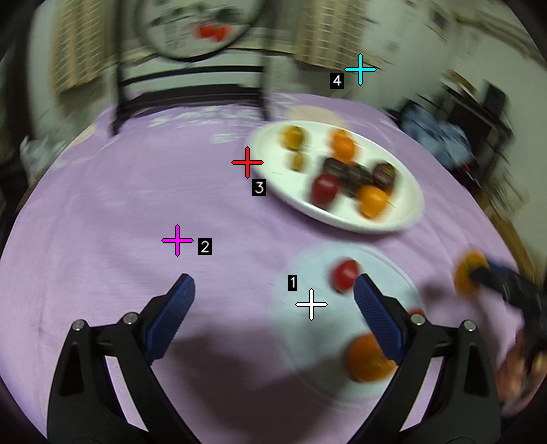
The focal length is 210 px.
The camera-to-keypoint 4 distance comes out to 94.9 cm.
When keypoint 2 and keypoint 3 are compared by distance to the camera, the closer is keypoint 2.
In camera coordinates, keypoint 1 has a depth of 16.3 cm.
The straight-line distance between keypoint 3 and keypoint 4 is 118.3 cm.
